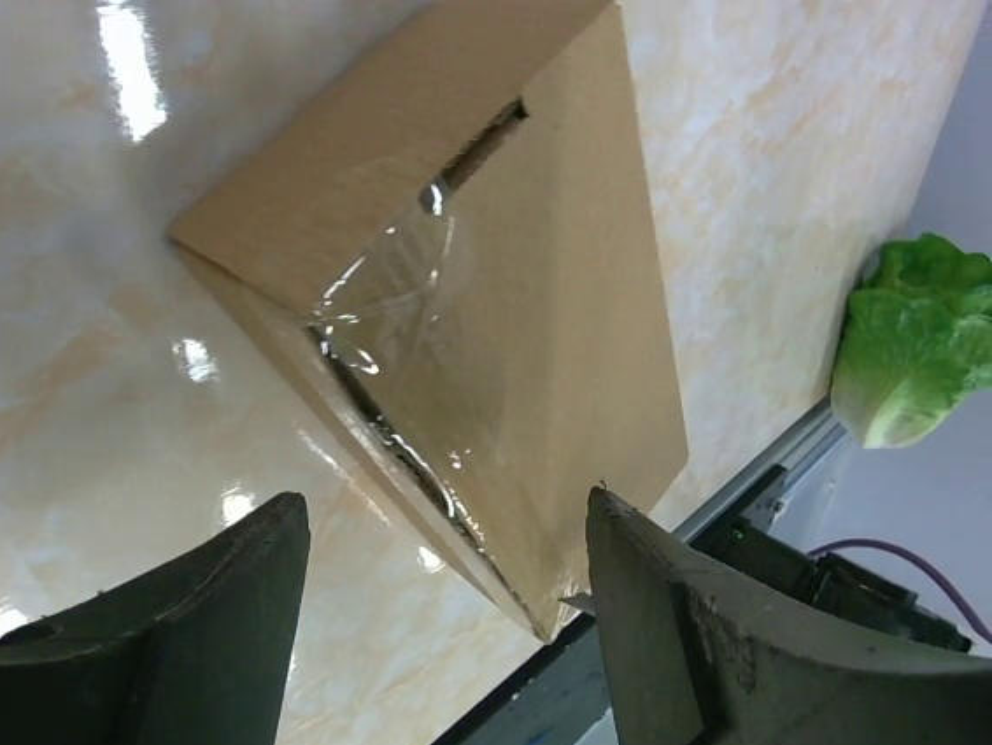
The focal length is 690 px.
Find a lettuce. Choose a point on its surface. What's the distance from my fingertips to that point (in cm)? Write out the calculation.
Where the fingertips would meet: at (444, 510), depth ~ 14.9 cm
Lettuce: at (919, 342), depth ~ 48.5 cm
Forward = object depth - fingertip depth = 48.5 - 14.9 = 33.6 cm
Right of the fingertips ~ 34.2 cm
Down from the fingertips ~ -7.6 cm
Total distance = sqrt(forward**2 + right**2 + down**2) = sqrt(33.6**2 + 34.2**2 + (-7.6)**2) = 48.5 cm
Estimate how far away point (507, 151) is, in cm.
13.1
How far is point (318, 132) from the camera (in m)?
0.143
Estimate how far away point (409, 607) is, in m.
0.272
